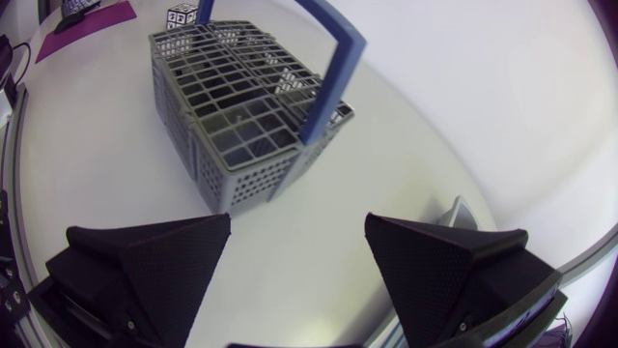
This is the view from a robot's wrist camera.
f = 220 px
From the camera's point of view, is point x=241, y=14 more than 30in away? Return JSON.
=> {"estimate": false}
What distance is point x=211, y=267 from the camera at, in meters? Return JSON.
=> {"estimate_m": 0.087}
